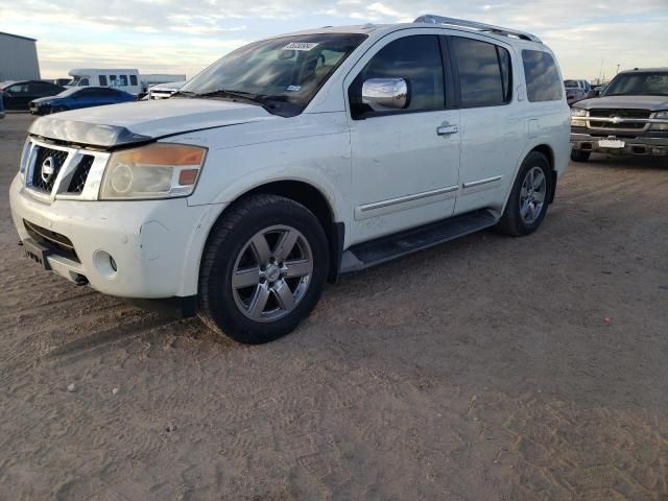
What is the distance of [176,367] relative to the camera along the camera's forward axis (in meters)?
3.09

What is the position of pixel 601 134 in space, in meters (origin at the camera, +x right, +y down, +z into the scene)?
(4.87, -2.12, 10.33)

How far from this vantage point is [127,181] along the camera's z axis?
284 centimetres

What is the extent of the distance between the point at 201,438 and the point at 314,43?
2.78 m

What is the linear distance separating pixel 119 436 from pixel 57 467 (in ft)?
0.89

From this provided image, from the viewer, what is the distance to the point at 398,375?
3066 mm

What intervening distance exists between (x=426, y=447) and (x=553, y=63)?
4916 mm

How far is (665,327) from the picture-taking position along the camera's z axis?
147 inches

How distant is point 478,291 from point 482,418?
68.2 inches

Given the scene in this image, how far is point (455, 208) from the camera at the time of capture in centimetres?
473

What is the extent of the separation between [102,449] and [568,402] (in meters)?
2.20

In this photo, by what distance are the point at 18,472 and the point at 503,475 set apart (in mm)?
1960

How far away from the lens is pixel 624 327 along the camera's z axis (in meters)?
3.73

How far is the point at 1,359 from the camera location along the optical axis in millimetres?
3113

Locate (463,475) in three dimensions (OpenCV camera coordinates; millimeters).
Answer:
(530, 917, 2314)

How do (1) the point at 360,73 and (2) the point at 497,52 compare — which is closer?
(1) the point at 360,73

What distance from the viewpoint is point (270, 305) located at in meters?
3.52

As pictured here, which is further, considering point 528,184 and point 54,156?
point 528,184

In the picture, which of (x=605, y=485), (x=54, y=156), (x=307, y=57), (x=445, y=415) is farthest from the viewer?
(x=307, y=57)

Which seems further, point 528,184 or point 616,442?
point 528,184

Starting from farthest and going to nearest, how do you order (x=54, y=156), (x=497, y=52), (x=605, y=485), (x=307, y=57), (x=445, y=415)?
(x=497, y=52) > (x=307, y=57) > (x=54, y=156) > (x=445, y=415) > (x=605, y=485)

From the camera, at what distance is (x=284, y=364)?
3.17 m

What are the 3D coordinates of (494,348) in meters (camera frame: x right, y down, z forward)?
(0.96, 0.59, 3.40)
